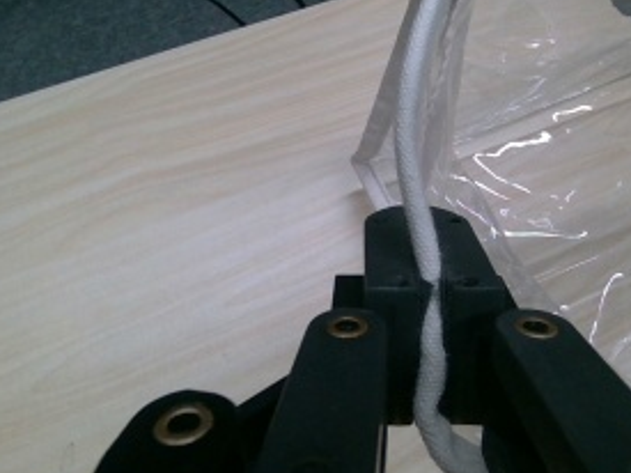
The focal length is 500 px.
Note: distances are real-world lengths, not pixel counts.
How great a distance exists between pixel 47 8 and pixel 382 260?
141.4 centimetres

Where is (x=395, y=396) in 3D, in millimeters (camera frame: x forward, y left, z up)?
(86, -14, -28)

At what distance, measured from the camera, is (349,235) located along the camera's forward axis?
0.930 feet

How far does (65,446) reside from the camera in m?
0.253

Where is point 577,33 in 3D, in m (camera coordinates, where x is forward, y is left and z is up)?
(0.327, -0.183, 0.143)

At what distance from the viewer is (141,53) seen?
1.165m

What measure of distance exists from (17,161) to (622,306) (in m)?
0.360

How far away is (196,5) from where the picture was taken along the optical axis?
1214 mm

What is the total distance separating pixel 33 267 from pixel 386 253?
0.845 feet

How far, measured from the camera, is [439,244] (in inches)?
3.83

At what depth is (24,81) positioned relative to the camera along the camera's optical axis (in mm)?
1151

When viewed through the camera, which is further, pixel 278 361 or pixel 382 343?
pixel 278 361

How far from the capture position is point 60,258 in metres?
0.291

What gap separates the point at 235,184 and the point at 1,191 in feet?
0.446

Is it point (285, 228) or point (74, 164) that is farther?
point (74, 164)

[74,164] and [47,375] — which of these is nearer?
[47,375]

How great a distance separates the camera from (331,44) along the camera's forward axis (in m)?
0.337

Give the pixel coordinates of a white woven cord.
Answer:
[418, 166]
